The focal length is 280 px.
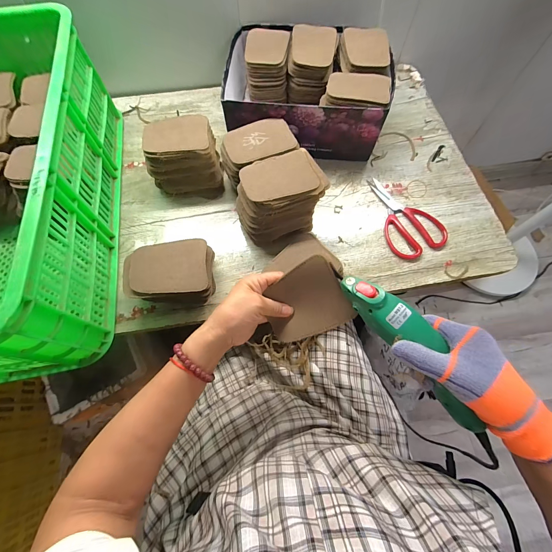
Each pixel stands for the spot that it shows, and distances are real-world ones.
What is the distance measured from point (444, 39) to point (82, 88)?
0.894m

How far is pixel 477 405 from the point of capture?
0.252 meters

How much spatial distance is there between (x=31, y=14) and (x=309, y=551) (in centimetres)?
85.6

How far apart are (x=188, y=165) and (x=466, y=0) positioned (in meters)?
0.804

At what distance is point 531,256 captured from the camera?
3.416 ft

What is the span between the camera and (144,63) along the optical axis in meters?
0.666

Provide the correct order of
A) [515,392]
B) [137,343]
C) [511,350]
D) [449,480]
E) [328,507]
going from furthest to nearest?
[511,350] → [137,343] → [449,480] → [515,392] → [328,507]

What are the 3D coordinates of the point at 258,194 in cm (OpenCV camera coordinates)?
(-2.9, -13.1, 44.1)

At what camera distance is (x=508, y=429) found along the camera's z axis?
0.238 metres

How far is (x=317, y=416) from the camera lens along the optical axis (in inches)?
16.31

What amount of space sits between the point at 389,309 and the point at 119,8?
81.6cm

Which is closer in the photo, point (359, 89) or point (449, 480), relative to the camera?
point (449, 480)

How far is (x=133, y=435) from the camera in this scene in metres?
0.277

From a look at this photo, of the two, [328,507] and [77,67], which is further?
[77,67]

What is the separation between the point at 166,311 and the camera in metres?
0.472

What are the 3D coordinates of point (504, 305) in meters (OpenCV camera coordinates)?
(0.860, 0.111, 1.036)

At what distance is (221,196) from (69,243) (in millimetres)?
284

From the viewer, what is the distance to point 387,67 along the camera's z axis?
1.813 ft

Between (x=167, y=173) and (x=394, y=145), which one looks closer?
(x=167, y=173)

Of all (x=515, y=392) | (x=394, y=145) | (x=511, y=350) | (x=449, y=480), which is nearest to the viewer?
(x=515, y=392)

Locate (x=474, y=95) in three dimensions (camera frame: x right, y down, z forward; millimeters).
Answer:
(639, -580, 885)

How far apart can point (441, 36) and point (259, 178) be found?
728 millimetres

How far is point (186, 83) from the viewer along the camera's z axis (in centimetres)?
71.4
